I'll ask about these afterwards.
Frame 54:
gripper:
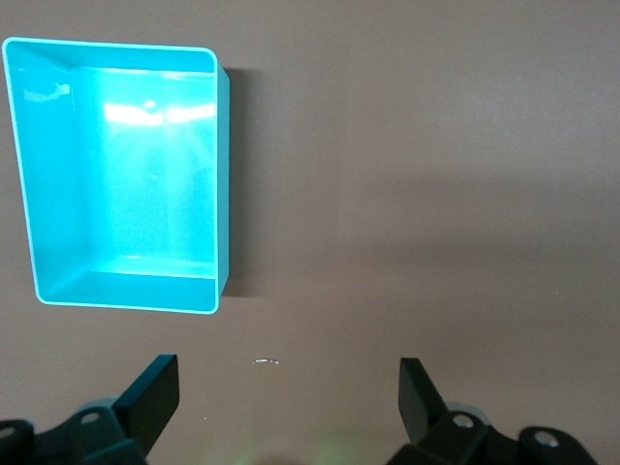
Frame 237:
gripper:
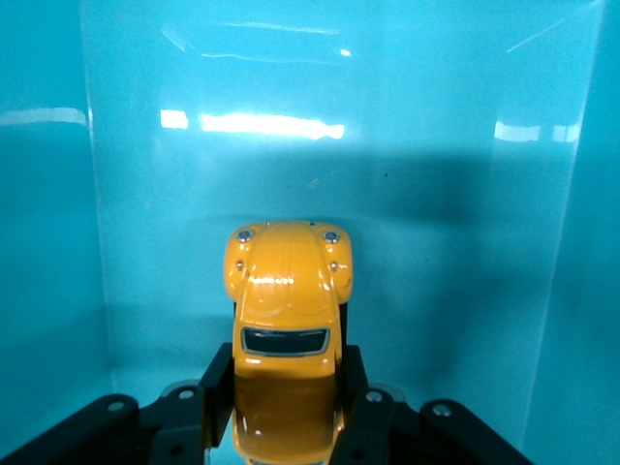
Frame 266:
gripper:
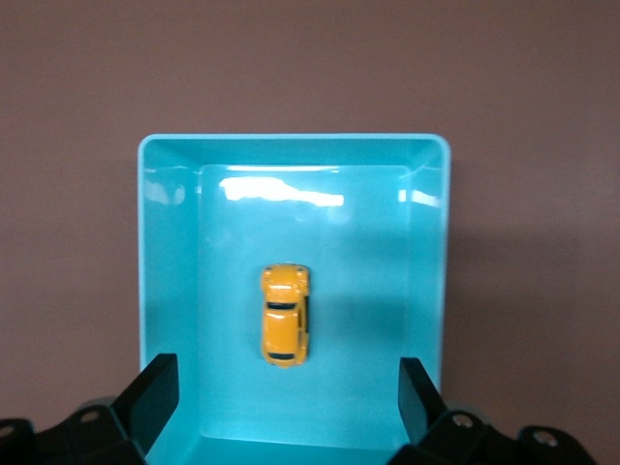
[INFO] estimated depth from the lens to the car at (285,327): 36 centimeters
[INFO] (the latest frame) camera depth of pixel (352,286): 39 centimeters
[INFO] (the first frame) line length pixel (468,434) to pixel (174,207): 53 centimeters
